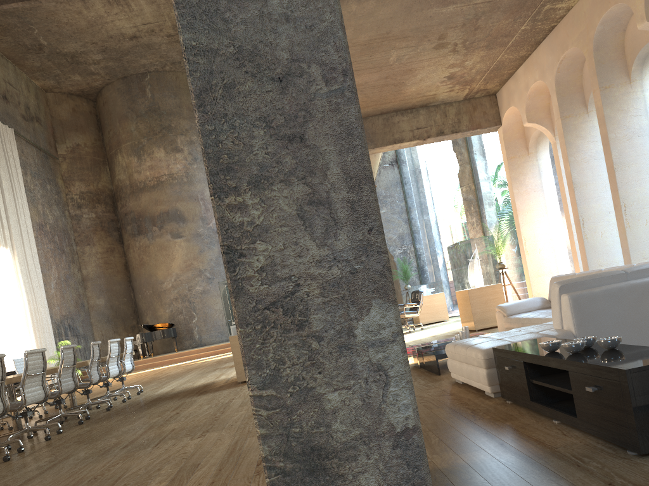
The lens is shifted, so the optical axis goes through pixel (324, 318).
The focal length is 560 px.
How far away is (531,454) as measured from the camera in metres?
2.56

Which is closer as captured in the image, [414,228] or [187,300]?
[187,300]

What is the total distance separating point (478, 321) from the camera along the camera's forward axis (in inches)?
367

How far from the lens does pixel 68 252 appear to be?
21544mm

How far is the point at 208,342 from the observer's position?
2251cm

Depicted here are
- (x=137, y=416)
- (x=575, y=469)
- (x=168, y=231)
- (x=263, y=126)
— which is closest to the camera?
(x=263, y=126)

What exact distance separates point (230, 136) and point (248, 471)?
87.5 inches

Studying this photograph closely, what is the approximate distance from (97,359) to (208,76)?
24.8ft

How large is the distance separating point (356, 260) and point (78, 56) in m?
22.7

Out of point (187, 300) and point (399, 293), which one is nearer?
point (399, 293)

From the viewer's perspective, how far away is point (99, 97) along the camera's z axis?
2326cm

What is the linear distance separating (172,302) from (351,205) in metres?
21.8

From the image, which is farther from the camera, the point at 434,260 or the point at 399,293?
the point at 434,260

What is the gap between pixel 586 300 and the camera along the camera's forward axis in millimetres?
3929

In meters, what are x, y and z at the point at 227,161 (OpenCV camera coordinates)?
(-0.26, -0.42, 1.50)

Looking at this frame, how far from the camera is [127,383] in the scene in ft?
44.0

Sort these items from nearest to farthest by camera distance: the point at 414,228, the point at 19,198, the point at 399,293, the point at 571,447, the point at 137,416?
the point at 571,447 < the point at 137,416 < the point at 399,293 < the point at 19,198 < the point at 414,228

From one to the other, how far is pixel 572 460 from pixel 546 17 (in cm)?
639

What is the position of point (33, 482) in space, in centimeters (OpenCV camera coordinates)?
(-212, 120, 407)

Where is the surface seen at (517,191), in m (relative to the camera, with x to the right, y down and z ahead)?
(3.26, -2.14, 9.40)

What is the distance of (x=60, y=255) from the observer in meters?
20.7

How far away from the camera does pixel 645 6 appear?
551cm

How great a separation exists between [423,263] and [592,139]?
1971 centimetres
